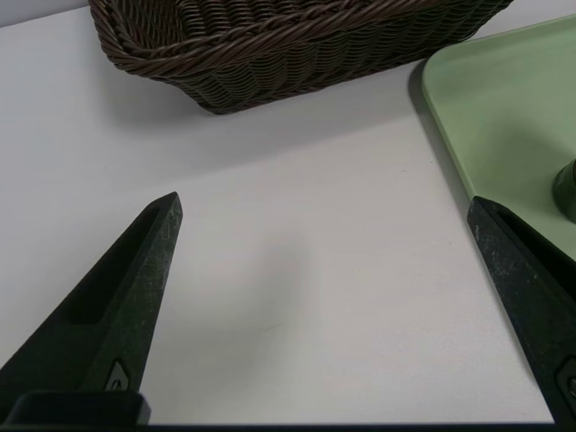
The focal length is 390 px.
Please report how much more distance separates the camera from point <430, 58> than from point <359, 367>.
2.4 in.
How far is point <477, 92> from me, looking through this camera?
11.6 in.
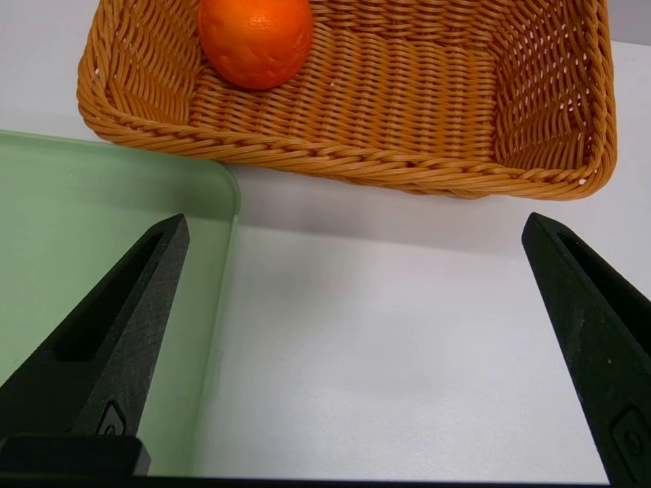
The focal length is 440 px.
Please report how much more distance separates the camera from point <74, 54> than from point <323, 433>.
2.5 in.
How far is point <232, 63> from me, looking through this camera?
10.9 in.
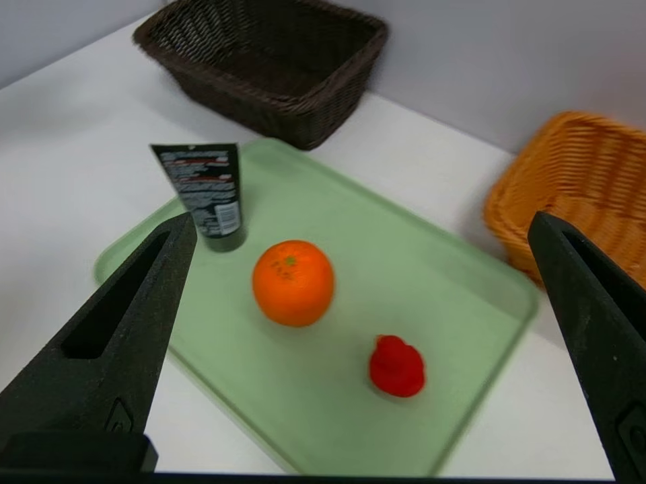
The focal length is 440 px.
Please report how much more distance separates the camera from point <365, 273> than from point <481, 392>.
3.0 in.
How far is point <338, 95> from me, looking through this camera?
19.5 in.
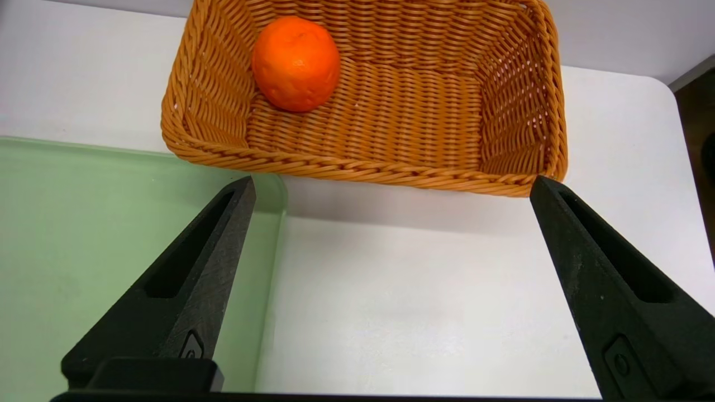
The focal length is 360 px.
Please report how much more distance separates the camera from point <572, 141> than from point <204, 194>.
2.3 in.
How far is point <355, 263> from me, looking through this camera?
12.7 in.
